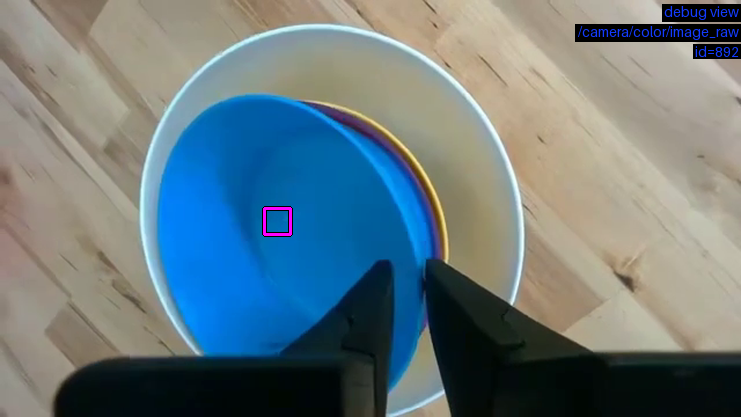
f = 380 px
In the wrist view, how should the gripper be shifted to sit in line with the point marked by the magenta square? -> 5 centimetres left; 0 centimetres up.
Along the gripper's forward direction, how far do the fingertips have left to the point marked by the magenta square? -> 4 centimetres.
